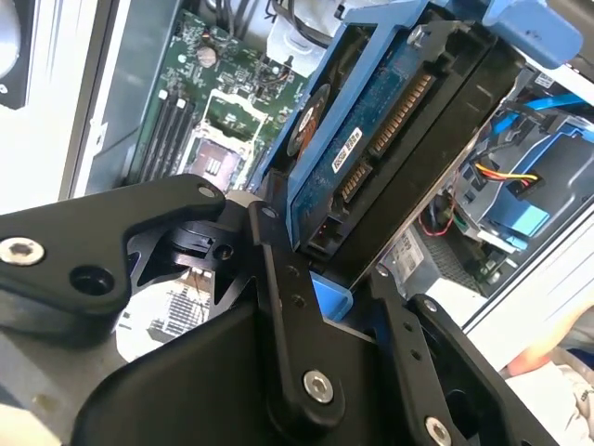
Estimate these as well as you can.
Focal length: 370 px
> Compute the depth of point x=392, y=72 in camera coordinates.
About 10.9 centimeters.
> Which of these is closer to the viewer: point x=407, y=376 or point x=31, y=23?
Looks like point x=407, y=376.
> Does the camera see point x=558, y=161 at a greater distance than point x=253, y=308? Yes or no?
yes
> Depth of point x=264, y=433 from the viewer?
Approximately 6.2 centimeters.
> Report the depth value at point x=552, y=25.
About 8.0 centimeters.
